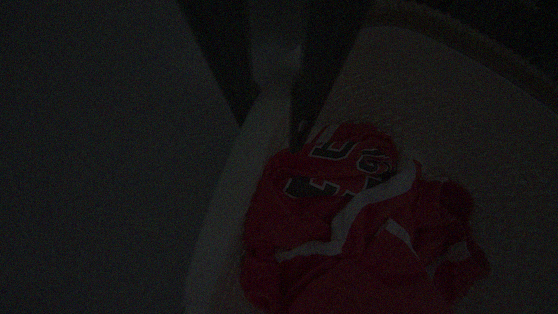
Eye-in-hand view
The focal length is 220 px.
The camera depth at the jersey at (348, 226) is 17.5 cm.
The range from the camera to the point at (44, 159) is 25.1 cm.
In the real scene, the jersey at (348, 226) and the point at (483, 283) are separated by 19.0 cm, point to point.
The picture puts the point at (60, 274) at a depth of 24.5 cm.
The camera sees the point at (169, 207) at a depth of 27.7 cm.
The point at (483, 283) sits 22.2 cm from the camera.
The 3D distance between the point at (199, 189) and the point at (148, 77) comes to 16.4 cm.
